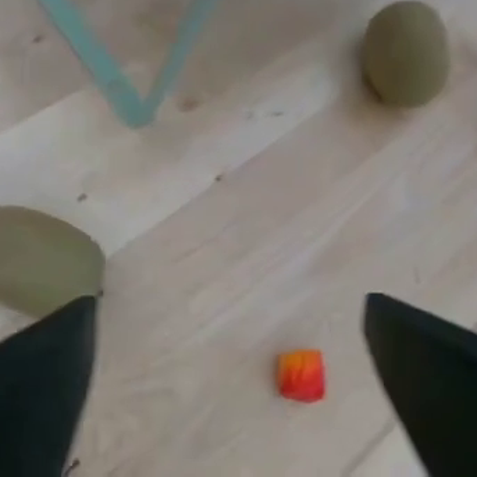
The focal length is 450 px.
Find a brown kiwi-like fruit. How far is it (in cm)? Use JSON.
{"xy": [403, 41], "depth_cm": 29.5}
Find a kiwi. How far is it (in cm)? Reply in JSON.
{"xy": [31, 260], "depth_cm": 20.2}
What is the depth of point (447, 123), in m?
0.343
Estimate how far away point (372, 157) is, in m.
0.318
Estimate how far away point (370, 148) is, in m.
0.319
